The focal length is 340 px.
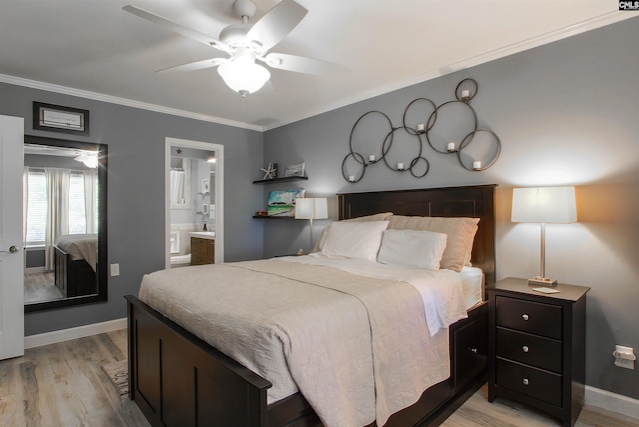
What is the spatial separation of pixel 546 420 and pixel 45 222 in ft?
14.8

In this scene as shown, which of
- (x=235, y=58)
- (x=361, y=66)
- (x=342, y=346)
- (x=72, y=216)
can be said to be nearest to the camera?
(x=342, y=346)

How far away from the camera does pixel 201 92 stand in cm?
358

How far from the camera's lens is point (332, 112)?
13.3ft

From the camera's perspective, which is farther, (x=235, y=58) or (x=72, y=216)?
(x=72, y=216)

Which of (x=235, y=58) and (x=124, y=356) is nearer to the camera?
(x=235, y=58)

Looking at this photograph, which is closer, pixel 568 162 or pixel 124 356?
pixel 568 162

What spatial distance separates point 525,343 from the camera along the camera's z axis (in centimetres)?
214

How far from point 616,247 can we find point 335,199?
257cm

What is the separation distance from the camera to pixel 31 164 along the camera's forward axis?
3320 mm

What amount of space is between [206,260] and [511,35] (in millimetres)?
4895

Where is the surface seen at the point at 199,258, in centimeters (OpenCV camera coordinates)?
(-205, 77, 577)

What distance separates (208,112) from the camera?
4320mm

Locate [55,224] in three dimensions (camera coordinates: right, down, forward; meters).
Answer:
(-2.69, 0.11, 3.44)

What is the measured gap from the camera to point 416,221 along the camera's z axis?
2887mm

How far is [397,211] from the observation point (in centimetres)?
333

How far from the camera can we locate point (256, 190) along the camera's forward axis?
5035 mm

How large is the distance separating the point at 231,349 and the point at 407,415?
1.06 m

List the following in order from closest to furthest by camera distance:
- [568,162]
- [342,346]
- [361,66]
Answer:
1. [342,346]
2. [568,162]
3. [361,66]

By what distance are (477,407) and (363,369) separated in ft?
4.11

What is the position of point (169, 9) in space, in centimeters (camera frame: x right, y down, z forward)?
(-93, -126, 210)

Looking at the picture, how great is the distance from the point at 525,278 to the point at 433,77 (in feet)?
6.16

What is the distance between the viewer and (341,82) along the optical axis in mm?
3336
